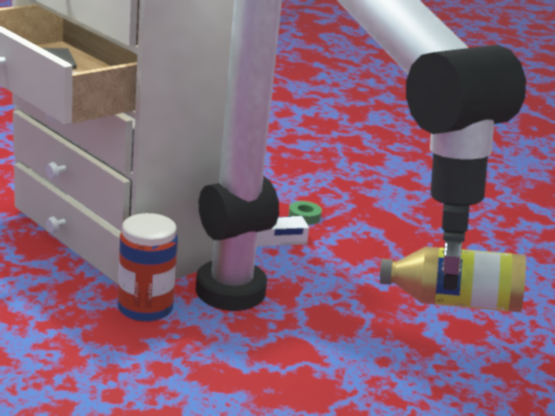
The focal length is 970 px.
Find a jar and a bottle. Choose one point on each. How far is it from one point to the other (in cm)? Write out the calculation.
Jar: pixel (146, 267), depth: about 143.5 cm
Bottle: pixel (474, 279), depth: about 109.4 cm
Difference in the image plane: about 41.8 cm
Depth difference = 143.5 - 109.4 = 34.1 cm
Total distance = sqrt(difference in the image plane^2 + depth difference^2) = sqrt(41.8^2 + 34.1^2) = 53.9 cm
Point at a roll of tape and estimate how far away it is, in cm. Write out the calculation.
Pixel: (306, 211)
Edge pixels: (290, 204), (320, 218)
Size in pixels = sqrt((320 - 290)^2 + (218 - 204)^2) = 33 px
Real size: about 6.6 cm
Depth = focal length * real size / size in pixels = 970 * 6.6 / 33 = 194.0 cm
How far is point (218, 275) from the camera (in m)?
1.54
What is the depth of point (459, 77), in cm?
99.5
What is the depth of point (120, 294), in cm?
148.1
